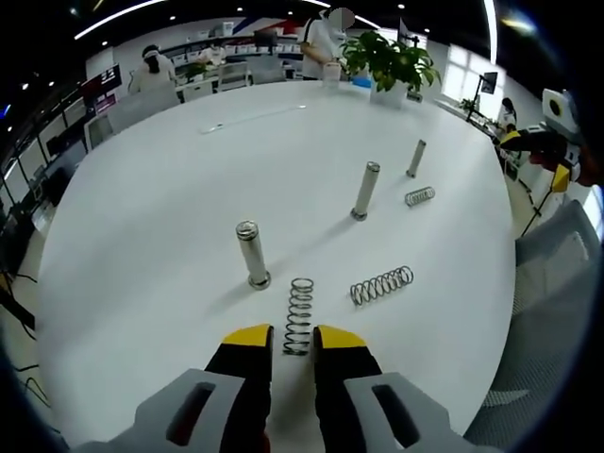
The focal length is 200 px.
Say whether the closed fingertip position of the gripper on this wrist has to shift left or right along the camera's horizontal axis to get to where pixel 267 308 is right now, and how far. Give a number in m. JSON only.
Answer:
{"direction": "left", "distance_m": 0.024}

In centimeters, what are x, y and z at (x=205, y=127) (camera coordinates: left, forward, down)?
(21.0, 37.5, -24.6)

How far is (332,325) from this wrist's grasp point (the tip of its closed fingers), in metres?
0.023

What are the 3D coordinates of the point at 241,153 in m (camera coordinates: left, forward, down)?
(0.085, 0.277, -0.124)

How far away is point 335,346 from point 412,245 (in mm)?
136

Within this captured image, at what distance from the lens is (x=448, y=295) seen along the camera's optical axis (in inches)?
5.26

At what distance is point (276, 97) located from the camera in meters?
0.572

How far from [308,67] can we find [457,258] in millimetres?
1650

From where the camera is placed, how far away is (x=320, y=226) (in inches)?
7.22

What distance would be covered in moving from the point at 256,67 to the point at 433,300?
7.849ft

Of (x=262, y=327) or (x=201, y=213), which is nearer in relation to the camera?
(x=262, y=327)

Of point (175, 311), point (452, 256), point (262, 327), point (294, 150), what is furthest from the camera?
point (294, 150)

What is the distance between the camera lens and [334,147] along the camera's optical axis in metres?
0.294

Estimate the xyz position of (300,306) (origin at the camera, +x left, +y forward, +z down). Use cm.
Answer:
(-0.2, 13.4, 5.0)

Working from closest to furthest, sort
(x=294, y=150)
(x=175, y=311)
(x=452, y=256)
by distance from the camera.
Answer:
(x=175, y=311) → (x=452, y=256) → (x=294, y=150)

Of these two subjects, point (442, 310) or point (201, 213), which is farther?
point (201, 213)

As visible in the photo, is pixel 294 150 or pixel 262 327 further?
pixel 294 150

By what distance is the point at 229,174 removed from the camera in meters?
0.239

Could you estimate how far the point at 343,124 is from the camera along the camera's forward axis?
381mm

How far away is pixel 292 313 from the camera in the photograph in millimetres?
130

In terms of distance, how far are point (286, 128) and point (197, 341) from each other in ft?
1.202

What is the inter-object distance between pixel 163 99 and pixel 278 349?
132.4 centimetres

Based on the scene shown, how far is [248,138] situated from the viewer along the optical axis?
1.036ft

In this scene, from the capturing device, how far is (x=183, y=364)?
0.100 meters

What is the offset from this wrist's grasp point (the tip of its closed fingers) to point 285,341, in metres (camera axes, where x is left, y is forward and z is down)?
(0.011, 0.002, 0.011)

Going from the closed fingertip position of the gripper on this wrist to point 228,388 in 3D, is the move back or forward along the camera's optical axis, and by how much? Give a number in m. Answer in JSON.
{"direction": "back", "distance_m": 0.064}

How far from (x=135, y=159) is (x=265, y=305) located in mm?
430
